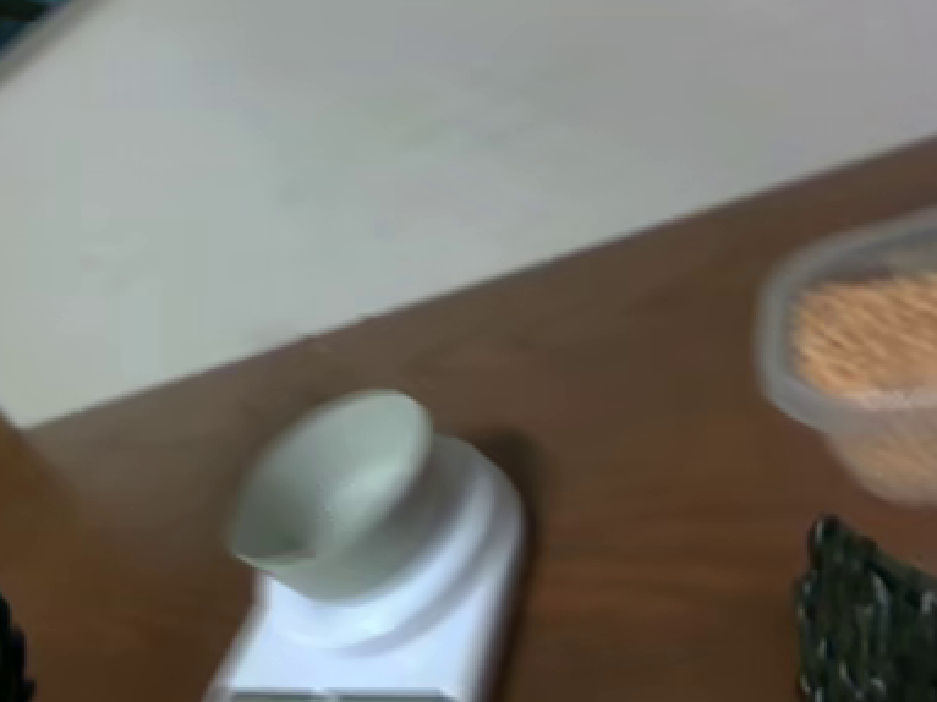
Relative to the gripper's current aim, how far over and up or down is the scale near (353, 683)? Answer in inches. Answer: 0.7 inches left; 9.1 inches down
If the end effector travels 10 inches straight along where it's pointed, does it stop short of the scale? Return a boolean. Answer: false
